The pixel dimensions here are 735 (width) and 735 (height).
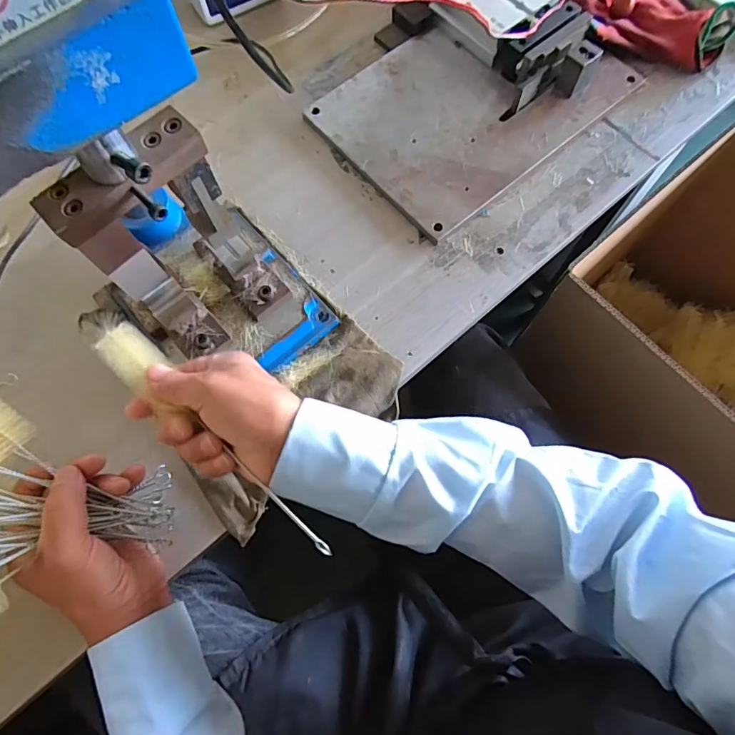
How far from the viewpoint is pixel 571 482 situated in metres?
0.312

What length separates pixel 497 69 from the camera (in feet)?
1.755

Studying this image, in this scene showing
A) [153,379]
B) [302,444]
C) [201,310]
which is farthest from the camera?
[201,310]

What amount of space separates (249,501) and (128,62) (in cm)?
31.9

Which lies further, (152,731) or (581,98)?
(581,98)

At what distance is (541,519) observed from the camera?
307mm

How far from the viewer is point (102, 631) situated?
331 mm

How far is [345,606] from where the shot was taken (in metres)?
0.504

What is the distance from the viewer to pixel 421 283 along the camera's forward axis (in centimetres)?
47.1

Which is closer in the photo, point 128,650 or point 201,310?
point 128,650

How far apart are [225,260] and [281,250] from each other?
0.105m

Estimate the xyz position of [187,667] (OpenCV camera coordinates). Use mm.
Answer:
(-133, 222, 350)

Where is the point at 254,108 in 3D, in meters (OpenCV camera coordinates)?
(-0.131, -0.300, 0.549)

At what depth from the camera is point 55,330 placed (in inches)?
18.07

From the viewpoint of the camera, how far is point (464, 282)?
469 millimetres

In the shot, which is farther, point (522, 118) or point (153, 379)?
point (522, 118)

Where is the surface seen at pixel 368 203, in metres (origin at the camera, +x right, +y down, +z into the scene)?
(0.001, -0.174, 0.502)

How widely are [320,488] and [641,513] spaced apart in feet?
0.655

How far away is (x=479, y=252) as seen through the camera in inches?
18.85

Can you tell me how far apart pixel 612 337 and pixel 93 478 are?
50.2 centimetres

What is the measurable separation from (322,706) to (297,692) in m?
0.026

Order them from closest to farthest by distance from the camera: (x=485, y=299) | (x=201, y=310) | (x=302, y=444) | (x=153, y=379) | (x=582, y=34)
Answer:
(x=302, y=444), (x=153, y=379), (x=201, y=310), (x=485, y=299), (x=582, y=34)

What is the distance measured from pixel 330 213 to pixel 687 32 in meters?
0.446
